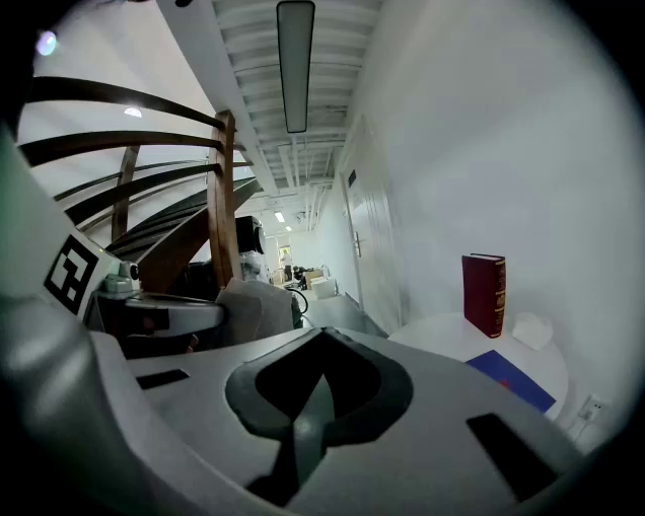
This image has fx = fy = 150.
The spot at <376, 226> — depth? In centimeters, please. Tell me briefly. -> That's 135 centimeters.
The spot at <235, 342> — depth? In centimeters, please. Tell me briefly. -> That's 17 centimeters.
The spot at <299, 230> — depth? In centimeters, please. Tell me briefly. -> That's 477 centimeters.
The spot at <282, 233> — depth? In centimeters, please. Tell me briefly. -> That's 459 centimeters.
The spot at <231, 202> — depth? In centimeters, please. Tell me briefly. -> That's 102 centimeters.
The spot at <257, 153> — depth? In centimeters, please. Tell me briefly. -> That's 171 centimeters.
Depth reading at the spot at <281, 277>? In centimeters, please. Tell me briefly. -> Maybe 460 centimeters.
